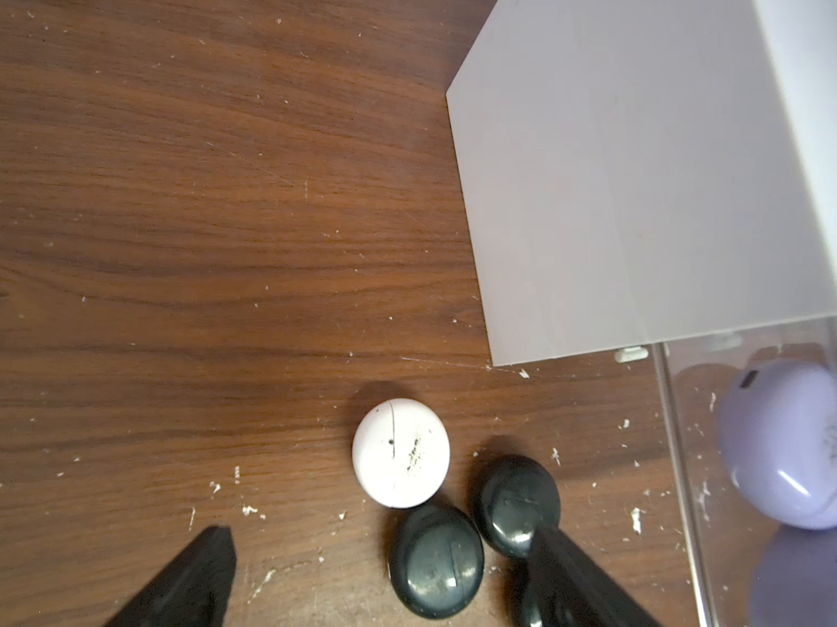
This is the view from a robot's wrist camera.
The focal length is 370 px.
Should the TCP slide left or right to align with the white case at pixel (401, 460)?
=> right
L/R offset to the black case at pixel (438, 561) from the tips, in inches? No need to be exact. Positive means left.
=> -1
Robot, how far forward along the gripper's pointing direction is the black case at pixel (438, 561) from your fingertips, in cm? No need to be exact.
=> 4
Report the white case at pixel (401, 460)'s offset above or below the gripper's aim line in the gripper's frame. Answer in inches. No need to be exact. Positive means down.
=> 2
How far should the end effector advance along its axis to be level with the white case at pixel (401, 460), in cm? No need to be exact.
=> 7
